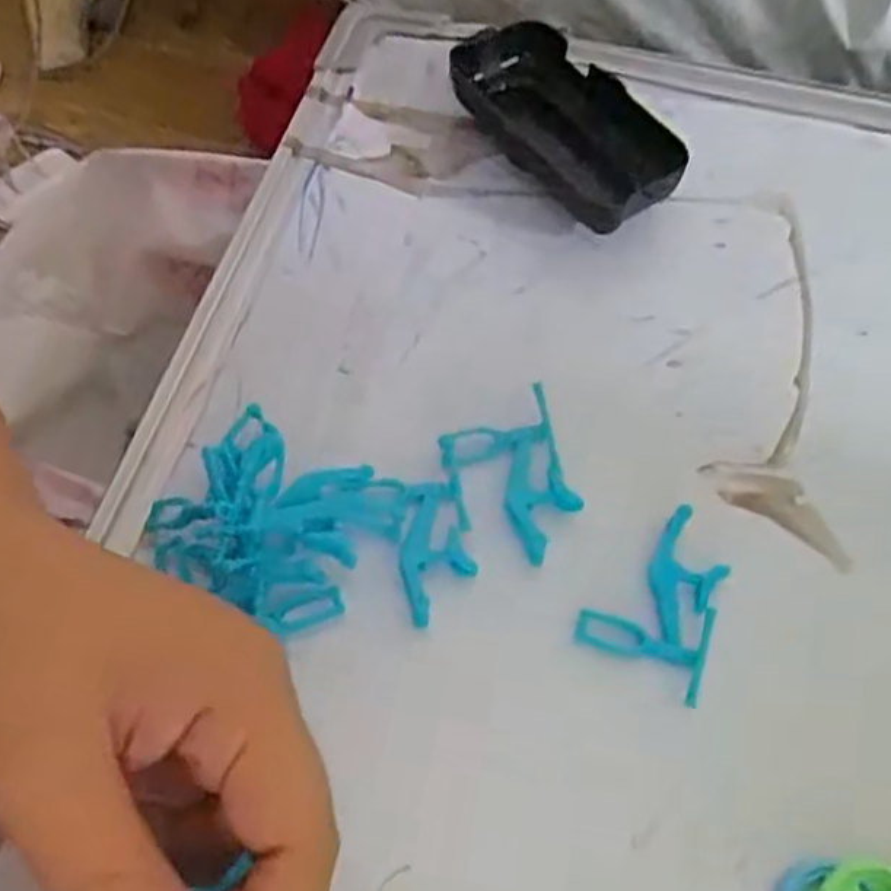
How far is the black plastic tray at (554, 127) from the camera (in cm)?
38.1
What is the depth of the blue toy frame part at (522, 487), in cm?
31.1
